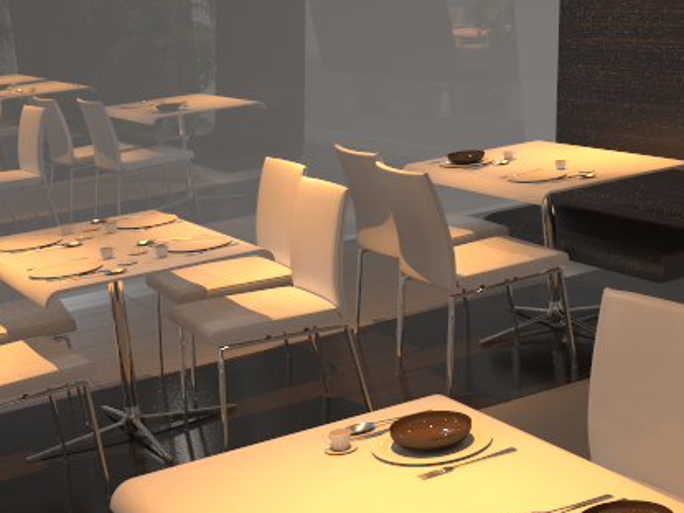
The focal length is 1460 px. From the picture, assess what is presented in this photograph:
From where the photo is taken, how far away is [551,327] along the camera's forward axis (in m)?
6.33

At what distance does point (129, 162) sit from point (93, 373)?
305cm

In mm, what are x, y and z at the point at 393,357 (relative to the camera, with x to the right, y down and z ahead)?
(218, 421, 6173)

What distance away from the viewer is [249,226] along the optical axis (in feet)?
26.7

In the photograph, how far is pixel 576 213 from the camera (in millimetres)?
6703

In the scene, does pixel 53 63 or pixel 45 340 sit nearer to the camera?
pixel 45 340

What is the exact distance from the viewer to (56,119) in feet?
24.9

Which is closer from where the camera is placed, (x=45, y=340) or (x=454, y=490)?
(x=454, y=490)

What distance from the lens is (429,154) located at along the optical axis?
8.56m

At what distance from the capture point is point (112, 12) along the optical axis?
7.62 meters

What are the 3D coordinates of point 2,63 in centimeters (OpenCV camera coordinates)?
(-168, -96, 742)

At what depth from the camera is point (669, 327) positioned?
3.23m

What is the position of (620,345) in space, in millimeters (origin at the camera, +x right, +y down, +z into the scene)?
(647, 208, 3360)

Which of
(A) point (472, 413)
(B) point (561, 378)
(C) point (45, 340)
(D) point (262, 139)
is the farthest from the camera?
(D) point (262, 139)

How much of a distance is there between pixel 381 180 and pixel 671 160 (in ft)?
3.95

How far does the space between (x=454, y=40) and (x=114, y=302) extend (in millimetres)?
3690

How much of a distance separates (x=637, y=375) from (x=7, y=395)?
226 cm

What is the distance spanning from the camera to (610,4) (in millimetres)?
6559

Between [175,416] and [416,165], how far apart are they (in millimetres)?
1629

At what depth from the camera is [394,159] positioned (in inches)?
333

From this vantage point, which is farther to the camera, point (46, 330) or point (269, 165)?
point (269, 165)

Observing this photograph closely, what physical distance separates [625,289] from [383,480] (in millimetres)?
4211

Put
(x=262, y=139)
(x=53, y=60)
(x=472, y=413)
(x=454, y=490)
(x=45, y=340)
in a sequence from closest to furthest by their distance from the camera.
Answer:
(x=454, y=490) < (x=472, y=413) < (x=45, y=340) < (x=53, y=60) < (x=262, y=139)
